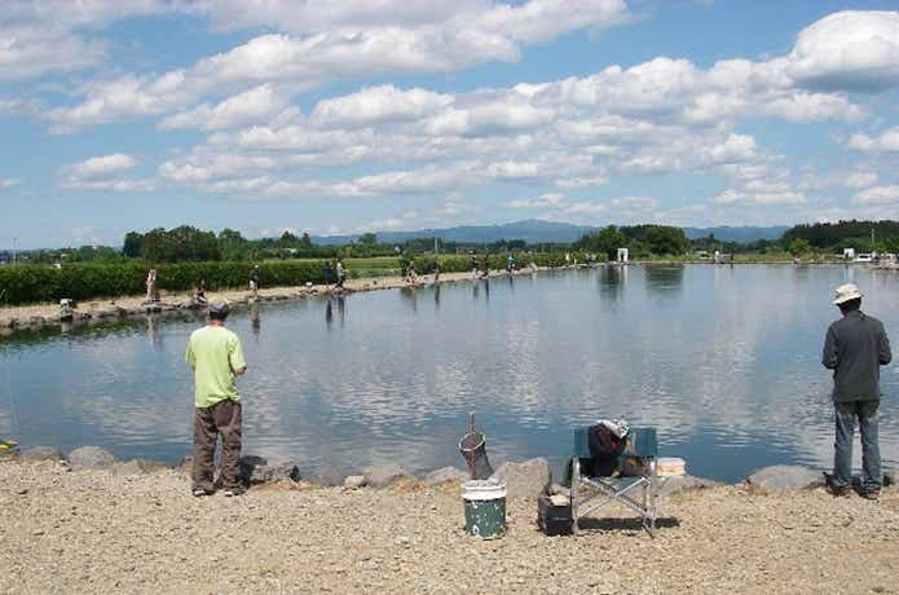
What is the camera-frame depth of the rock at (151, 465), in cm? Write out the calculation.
Edges: (131, 466), (166, 466)
Actual size parallel to the image plane ~ 37.9 cm
Apparent size = 166 - 131 = 35 px
Focal length ~ 970 px
Depth = focal length * actual size / apparent size = 970 * 37.9 / 35 = 1050.4 cm
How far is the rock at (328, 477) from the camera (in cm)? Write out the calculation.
Edges: (308, 474), (344, 477)
Actual size parallel to the image plane ~ 36.4 cm
Apparent size = sqrt((344 - 308)**2 + (477 - 474)**2) = 36 px
Depth = focal length * actual size / apparent size = 970 * 36.4 / 36 = 980.8 cm
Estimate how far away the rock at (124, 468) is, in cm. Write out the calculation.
Edges: (110, 470), (140, 467)
Actual size parallel to the image plane ~ 32.2 cm
Apparent size = sqrt((140 - 110)**2 + (470 - 467)**2) = 30 px
Depth = focal length * actual size / apparent size = 970 * 32.2 / 30 = 1041.1 cm
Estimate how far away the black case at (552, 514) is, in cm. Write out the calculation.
Edges: (555, 494), (555, 536)
Actual size parallel to the image plane ~ 32.3 cm
Apparent size = 536 - 494 = 42 px
Depth = focal length * actual size / apparent size = 970 * 32.3 / 42 = 746.0 cm
